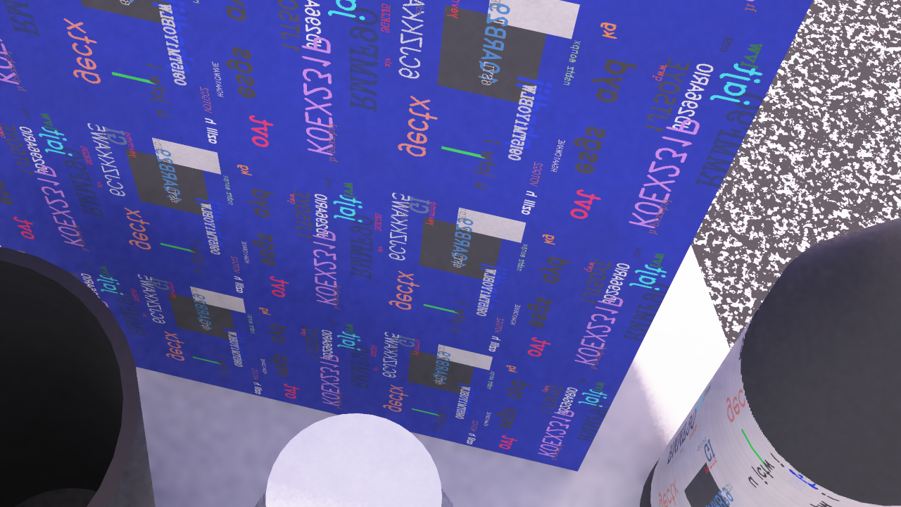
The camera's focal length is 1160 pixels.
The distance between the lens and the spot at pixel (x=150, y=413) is 34.0 centimeters.
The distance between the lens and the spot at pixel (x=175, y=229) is 26.7 centimeters.
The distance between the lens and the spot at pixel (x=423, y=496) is 19.9 centimeters.
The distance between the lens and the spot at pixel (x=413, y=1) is 18.4 centimeters.
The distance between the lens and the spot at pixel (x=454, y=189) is 22.7 centimeters.
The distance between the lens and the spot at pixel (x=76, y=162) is 25.0 centimeters.
